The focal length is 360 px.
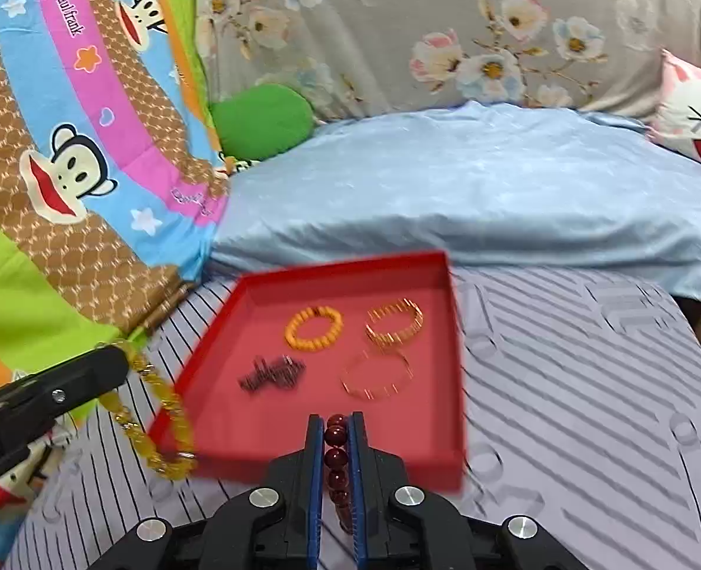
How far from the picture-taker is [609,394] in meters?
0.229

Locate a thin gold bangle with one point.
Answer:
(376, 375)

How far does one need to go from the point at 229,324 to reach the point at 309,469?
0.324m

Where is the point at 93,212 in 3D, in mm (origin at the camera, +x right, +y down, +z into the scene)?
(-418, -136, 485)

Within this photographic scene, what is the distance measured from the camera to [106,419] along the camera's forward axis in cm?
32.9

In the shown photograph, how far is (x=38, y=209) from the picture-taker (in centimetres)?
41.8

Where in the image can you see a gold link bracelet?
(395,322)

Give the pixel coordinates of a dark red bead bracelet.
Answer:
(336,462)

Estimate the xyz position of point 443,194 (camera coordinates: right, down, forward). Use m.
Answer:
(0.141, -0.140, 0.535)

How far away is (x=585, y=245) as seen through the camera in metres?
0.424

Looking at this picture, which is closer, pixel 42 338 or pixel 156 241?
pixel 42 338

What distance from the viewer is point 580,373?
0.834 feet

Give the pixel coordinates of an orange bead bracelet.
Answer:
(314, 327)

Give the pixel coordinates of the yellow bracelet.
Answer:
(159,418)

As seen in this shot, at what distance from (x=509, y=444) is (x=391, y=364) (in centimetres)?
12.8

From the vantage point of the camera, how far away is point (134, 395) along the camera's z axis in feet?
1.163

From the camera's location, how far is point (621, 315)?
11.62 inches

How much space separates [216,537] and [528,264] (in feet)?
1.625

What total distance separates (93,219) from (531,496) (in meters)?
0.659

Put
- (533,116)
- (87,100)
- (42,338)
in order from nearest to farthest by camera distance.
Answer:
(42,338) < (87,100) < (533,116)

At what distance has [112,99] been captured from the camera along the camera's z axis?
57.0 cm

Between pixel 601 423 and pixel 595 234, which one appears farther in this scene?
pixel 595 234
